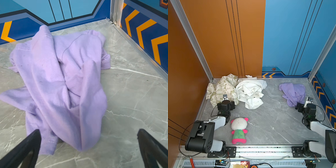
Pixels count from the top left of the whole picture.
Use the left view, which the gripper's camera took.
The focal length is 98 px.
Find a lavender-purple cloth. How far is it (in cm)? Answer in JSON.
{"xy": [61, 78], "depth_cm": 19.8}
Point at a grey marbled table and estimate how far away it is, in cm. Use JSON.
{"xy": [141, 87], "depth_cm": 21.7}
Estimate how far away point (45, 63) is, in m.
0.21
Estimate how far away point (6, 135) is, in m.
0.18
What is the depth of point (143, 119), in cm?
17.9
